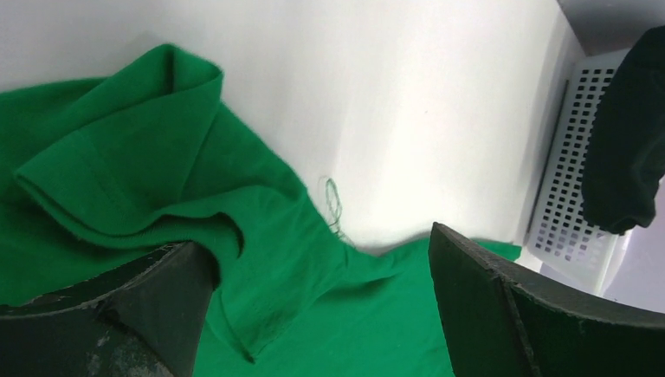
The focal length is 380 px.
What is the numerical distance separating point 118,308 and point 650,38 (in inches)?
20.41

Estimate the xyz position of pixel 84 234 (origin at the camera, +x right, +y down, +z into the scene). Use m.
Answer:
(-0.083, 0.015, 0.123)

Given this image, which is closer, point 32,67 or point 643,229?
point 32,67

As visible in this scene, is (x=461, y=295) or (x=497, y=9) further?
(x=497, y=9)

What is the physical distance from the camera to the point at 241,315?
0.186m

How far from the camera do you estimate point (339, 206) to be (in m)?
0.230

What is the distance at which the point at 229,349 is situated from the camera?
0.619ft

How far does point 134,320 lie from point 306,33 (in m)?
0.147

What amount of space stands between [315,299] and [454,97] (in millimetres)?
192

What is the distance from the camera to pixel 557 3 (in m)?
0.418

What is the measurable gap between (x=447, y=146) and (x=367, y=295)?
139 millimetres

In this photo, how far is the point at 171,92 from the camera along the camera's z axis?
5.42 inches

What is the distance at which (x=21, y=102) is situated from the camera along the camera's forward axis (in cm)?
11.0

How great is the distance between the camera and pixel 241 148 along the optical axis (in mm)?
161

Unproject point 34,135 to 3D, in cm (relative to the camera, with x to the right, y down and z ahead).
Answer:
(-9.3, -1.6, 11.3)

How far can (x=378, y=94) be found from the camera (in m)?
0.231

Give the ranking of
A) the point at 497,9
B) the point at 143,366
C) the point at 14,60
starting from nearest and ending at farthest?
the point at 143,366
the point at 14,60
the point at 497,9
